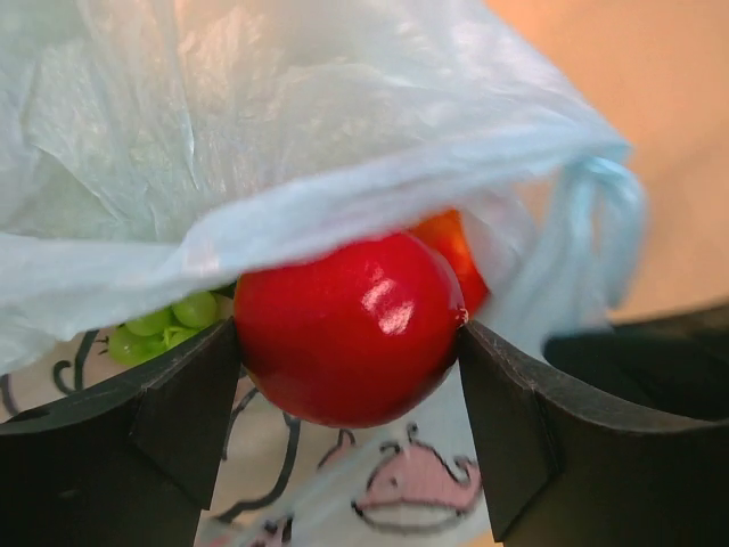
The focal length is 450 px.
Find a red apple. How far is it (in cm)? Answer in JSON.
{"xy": [347, 333], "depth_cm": 12.3}
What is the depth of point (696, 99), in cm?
32.5
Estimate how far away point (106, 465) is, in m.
0.07
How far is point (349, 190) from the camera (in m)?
0.13
